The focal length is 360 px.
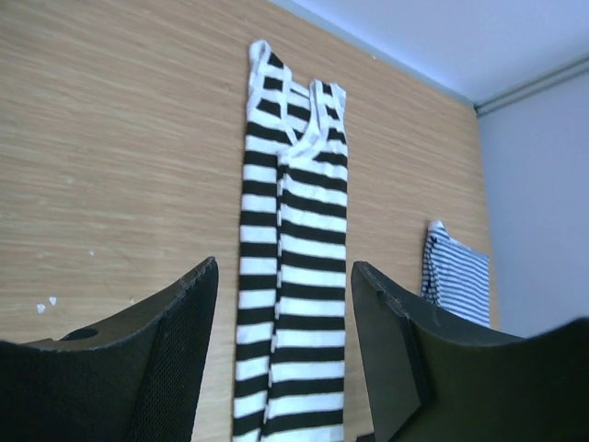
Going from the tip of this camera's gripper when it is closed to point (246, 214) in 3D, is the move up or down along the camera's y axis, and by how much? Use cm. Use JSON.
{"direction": "up", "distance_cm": 2.9}

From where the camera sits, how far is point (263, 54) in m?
0.48

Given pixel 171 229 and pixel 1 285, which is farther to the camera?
pixel 171 229

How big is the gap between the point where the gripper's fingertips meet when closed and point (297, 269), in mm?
315

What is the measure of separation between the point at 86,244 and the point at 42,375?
0.34 m

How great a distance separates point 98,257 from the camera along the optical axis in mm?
344

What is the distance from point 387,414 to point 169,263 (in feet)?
1.06

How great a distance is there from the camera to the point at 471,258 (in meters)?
0.67

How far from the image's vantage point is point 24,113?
330mm

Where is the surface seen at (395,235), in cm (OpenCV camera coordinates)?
(16.3, 2.0, 58.9)

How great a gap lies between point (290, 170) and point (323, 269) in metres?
0.14

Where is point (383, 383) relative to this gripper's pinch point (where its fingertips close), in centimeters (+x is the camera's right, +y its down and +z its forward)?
(2.8, 2.7, -4.7)

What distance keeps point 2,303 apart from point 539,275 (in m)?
0.84

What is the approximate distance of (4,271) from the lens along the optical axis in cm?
30.2

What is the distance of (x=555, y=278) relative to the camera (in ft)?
2.27

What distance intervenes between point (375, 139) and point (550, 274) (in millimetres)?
448

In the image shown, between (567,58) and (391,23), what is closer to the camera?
(391,23)

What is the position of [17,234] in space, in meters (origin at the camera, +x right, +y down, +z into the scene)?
(-0.243, 0.010, 0.311)

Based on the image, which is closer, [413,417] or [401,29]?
[413,417]

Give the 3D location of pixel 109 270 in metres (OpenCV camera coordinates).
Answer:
(-0.180, 0.046, 0.347)

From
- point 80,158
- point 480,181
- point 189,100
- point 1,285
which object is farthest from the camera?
point 480,181

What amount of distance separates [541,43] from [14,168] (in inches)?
32.69

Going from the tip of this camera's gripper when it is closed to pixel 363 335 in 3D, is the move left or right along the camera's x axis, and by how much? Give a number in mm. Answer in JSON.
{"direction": "right", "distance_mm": 27}

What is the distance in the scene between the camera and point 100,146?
0.36 meters

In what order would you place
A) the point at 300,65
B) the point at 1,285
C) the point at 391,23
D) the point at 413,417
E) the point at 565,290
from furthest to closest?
the point at 565,290 > the point at 391,23 > the point at 300,65 > the point at 1,285 > the point at 413,417

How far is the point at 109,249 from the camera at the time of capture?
1.150 feet

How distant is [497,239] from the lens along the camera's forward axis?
0.79 meters
